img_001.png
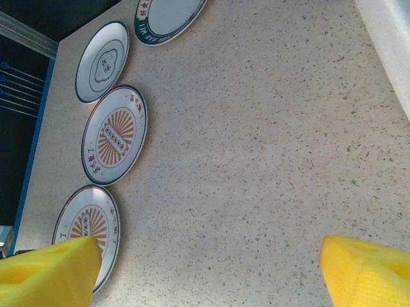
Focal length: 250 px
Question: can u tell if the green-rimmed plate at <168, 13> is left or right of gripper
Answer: left

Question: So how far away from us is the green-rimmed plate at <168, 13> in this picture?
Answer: 17.0 inches

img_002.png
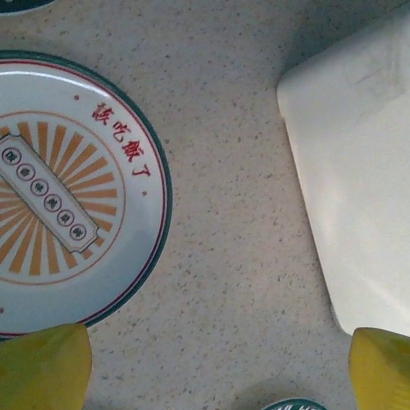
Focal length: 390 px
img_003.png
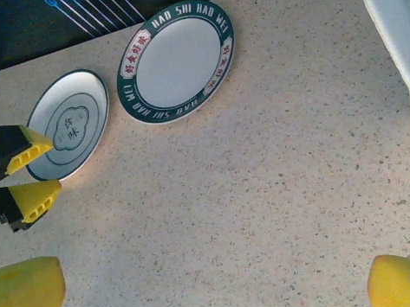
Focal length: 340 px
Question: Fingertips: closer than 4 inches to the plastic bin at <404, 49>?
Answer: no

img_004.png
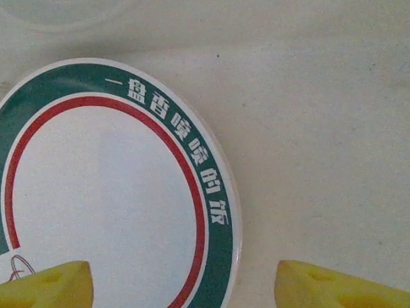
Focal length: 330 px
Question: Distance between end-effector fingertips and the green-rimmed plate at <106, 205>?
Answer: 4.7 inches

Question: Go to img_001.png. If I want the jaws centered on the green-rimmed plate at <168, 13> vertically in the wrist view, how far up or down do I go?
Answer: up 4.1 inches

